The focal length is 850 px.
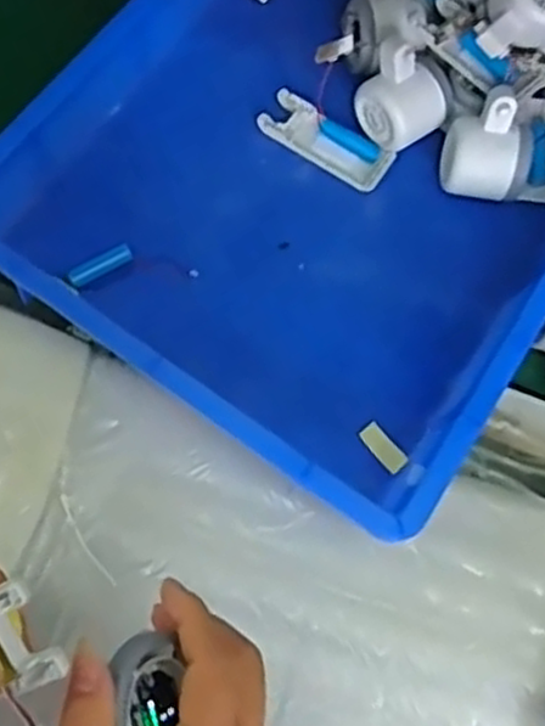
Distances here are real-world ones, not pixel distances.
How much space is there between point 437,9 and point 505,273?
0.21 m

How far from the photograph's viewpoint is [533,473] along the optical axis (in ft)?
1.96

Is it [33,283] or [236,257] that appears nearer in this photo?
[33,283]

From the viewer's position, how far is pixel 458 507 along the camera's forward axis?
0.59m

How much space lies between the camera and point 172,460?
569mm

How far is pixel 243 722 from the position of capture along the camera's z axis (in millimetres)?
337

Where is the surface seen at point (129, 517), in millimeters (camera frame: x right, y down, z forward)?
(-95, 100, 560)

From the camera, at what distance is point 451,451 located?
1.740ft

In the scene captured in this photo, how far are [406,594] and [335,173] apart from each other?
1.000 ft

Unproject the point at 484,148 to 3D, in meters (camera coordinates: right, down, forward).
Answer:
(0.151, -0.156, 0.619)

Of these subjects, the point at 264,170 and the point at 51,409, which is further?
the point at 264,170

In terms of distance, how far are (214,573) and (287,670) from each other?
0.07 m

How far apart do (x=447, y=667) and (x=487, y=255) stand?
283 mm

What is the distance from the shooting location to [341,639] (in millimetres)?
559

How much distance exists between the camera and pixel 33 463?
555mm

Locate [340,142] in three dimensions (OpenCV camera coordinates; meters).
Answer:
(0.051, -0.172, 0.654)

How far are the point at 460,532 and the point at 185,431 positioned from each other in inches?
7.49

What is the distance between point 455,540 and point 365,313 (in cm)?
16.4

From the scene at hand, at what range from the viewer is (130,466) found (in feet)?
1.86

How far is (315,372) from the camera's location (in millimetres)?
606
